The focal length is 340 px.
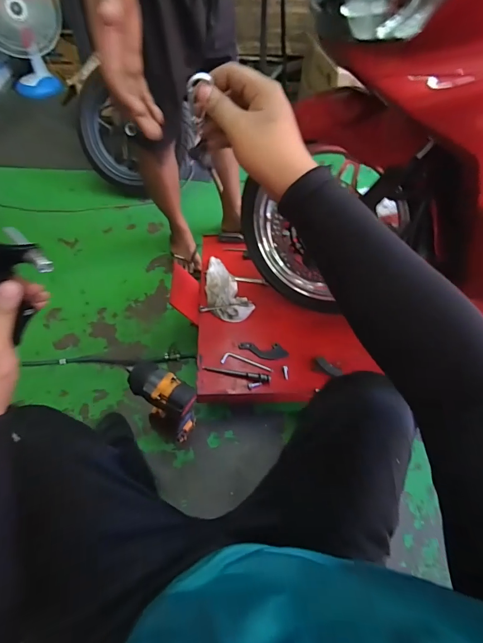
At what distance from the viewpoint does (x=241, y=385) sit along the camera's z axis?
0.88m

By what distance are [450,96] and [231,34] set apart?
0.63 meters

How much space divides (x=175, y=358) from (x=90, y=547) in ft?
2.18

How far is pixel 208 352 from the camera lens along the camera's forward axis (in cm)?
93.1

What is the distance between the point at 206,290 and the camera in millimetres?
1050

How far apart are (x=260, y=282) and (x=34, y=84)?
214.5cm

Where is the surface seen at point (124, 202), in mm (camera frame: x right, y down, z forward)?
(-526, -534, 1532)

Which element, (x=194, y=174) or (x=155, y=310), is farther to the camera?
(x=194, y=174)

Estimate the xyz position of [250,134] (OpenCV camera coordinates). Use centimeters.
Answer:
(0.8, -17.1, 31.3)

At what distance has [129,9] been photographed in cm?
36.9

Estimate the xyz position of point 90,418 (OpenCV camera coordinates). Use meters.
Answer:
(-0.426, 0.275, 0.964)

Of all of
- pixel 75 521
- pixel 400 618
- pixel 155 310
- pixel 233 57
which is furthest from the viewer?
pixel 155 310

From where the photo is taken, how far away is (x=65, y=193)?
5.089ft

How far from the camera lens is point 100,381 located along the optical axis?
102.4cm

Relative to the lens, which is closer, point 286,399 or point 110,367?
point 286,399

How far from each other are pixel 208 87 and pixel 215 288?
735 mm

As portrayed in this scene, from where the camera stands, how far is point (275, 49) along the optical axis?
5.897ft

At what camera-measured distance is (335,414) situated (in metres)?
0.51

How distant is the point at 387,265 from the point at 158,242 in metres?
1.20

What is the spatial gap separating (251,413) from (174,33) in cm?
93.4

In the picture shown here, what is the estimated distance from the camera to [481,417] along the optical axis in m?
0.27

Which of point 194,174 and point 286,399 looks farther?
point 194,174

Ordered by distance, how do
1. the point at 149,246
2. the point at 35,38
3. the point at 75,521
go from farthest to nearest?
the point at 35,38, the point at 149,246, the point at 75,521
